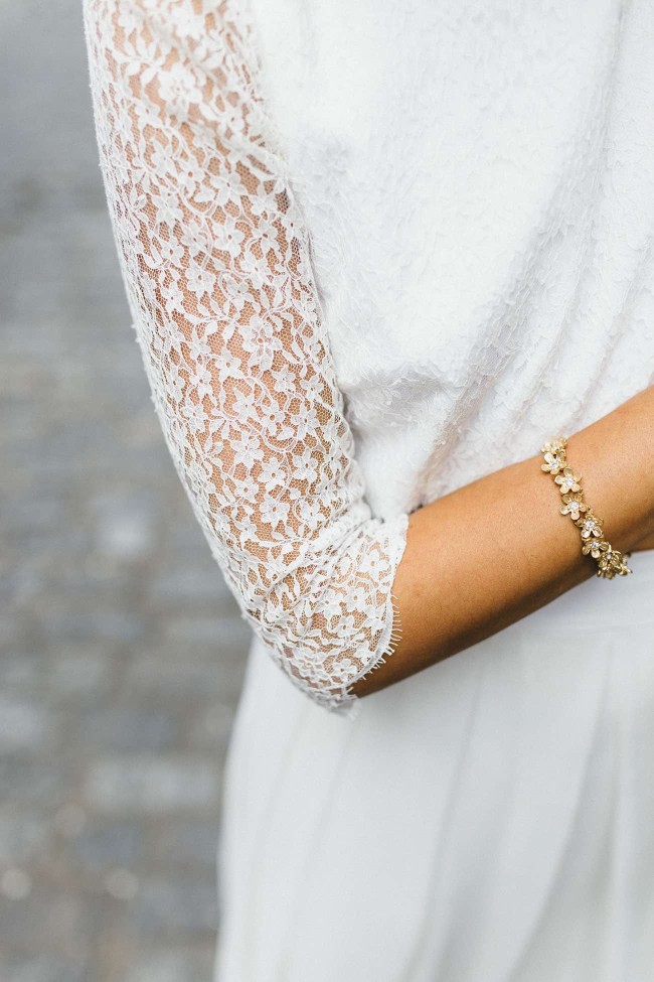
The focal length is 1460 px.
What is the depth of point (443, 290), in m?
0.612
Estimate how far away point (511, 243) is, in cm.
61.2
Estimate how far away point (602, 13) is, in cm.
60.4
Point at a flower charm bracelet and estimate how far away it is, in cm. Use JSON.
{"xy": [582, 511], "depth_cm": 61.5}
